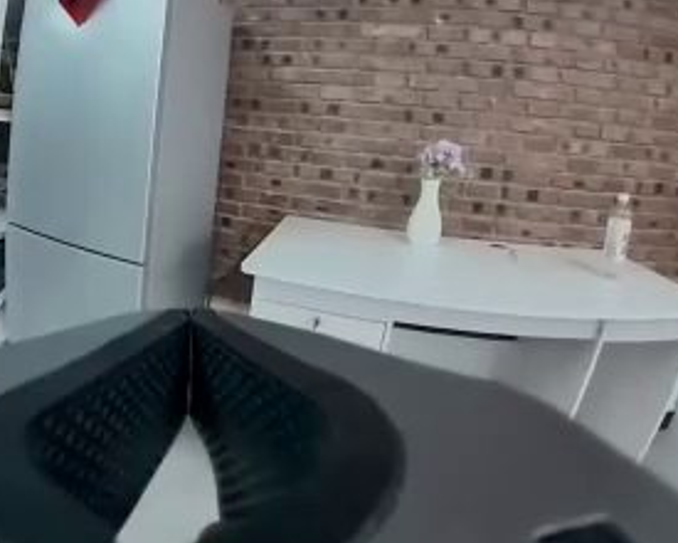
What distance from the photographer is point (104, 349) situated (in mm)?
81

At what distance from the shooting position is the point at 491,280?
1.00 m

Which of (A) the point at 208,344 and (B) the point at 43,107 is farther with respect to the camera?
(B) the point at 43,107

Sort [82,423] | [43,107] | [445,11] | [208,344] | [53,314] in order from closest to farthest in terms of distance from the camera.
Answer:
[82,423] < [208,344] < [43,107] < [53,314] < [445,11]

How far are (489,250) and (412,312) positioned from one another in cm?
50.7

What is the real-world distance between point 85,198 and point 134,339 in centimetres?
92.4

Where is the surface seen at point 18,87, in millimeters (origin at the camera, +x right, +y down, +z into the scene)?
(-875, -460, 689)

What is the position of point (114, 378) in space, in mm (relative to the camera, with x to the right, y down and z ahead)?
(-47, 27, 77)

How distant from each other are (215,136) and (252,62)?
32.7cm

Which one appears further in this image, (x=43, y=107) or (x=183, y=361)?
(x=43, y=107)

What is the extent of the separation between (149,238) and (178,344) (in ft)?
2.79

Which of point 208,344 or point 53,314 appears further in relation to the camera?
point 53,314

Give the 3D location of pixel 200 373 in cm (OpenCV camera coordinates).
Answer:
(-3.9, 3.2, 11.1)

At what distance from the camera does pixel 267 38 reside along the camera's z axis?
117.0 centimetres

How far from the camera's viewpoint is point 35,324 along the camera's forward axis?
939 millimetres

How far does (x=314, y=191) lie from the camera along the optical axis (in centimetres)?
135.7

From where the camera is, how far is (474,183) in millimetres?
1328

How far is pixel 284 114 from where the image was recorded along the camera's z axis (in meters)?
1.27

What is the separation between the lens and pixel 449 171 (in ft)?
3.78

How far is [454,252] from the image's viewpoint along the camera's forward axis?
1.20m

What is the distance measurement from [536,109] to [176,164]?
3.945ft

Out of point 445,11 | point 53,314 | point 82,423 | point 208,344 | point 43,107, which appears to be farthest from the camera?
point 445,11

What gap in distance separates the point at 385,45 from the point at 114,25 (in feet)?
3.01
